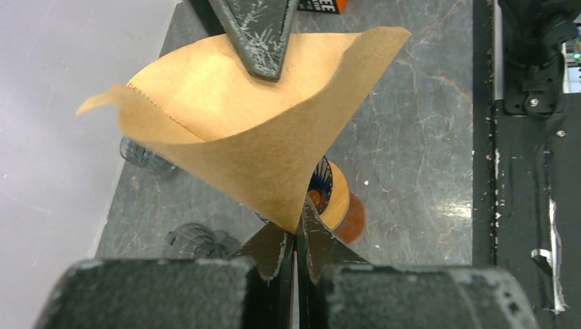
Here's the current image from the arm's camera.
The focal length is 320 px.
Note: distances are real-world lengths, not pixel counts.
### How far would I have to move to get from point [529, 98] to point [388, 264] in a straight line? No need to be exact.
31 cm

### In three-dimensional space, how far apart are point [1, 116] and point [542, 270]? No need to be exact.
83 cm

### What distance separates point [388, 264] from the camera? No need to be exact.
45 cm

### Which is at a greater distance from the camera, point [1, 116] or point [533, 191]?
Point [1, 116]

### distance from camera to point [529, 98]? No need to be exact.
44 cm

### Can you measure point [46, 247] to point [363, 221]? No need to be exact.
59 cm

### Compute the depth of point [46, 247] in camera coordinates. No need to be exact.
61 cm

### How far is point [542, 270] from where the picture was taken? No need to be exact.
38 cm

